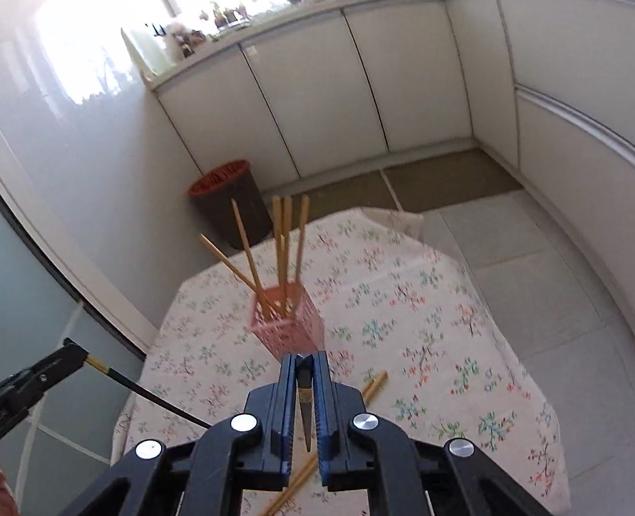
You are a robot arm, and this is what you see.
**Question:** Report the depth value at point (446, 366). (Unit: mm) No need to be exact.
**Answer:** 353 mm

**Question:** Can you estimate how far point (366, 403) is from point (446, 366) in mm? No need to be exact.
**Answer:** 114 mm

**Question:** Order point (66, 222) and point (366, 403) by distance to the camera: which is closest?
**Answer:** Point (366, 403)

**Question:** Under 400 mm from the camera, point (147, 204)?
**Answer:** Nope

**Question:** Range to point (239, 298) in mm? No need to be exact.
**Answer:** 590 mm

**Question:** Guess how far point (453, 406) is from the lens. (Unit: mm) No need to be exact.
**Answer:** 310 mm

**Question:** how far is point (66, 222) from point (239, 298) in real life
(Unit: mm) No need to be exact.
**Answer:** 480 mm

